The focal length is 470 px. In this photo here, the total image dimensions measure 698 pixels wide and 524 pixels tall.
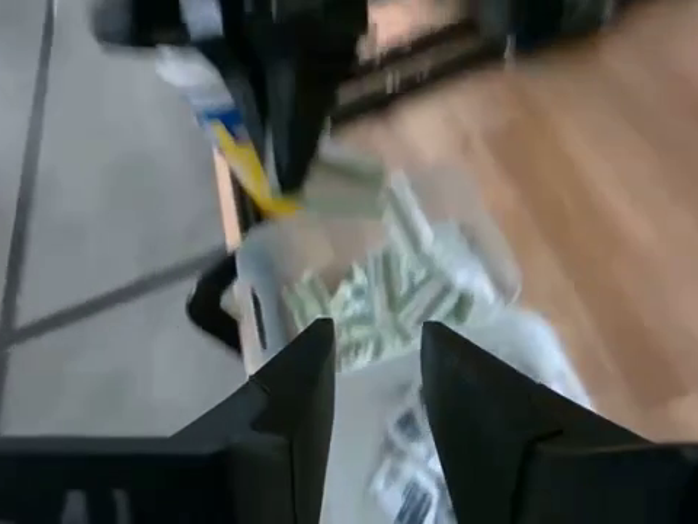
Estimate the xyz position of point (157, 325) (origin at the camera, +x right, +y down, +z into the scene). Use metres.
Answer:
(-0.620, 0.205, 1.515)

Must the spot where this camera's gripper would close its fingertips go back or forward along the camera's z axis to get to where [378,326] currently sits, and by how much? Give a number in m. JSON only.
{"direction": "forward", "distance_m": 0.230}

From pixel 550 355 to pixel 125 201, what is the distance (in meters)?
1.875

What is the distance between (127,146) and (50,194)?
0.392 metres

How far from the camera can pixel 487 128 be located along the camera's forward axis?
474mm

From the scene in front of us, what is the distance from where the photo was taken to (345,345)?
0.373 m

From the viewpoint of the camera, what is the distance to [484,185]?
1.456ft

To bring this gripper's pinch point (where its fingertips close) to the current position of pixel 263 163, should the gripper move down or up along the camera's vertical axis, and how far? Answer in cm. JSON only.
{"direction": "up", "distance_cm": 6.4}

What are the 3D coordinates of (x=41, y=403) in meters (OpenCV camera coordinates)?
(-0.996, 0.459, 1.497)

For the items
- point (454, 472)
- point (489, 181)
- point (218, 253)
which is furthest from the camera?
point (218, 253)

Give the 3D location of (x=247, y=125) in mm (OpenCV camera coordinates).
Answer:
(-45, -60, 207)

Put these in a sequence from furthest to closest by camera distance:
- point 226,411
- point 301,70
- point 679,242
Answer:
point 679,242 → point 301,70 → point 226,411

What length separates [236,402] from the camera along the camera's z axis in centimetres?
6.7

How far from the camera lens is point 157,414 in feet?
4.479

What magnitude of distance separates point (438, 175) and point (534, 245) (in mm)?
117

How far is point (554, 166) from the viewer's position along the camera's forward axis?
43.2 centimetres

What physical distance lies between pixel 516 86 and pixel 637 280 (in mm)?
236

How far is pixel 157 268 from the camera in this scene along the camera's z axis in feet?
5.346

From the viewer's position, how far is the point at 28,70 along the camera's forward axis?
2593mm

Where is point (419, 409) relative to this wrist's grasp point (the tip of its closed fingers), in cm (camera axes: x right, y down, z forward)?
(4.0, 8.4, 22.0)

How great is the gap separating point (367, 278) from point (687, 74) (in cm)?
36.4

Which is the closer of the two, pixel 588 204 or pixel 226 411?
pixel 226 411

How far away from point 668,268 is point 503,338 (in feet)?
0.511

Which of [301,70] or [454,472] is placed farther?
[301,70]

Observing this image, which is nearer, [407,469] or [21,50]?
[407,469]

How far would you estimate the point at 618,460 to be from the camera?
0.045 m

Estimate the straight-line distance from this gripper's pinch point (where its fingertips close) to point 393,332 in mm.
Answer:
228
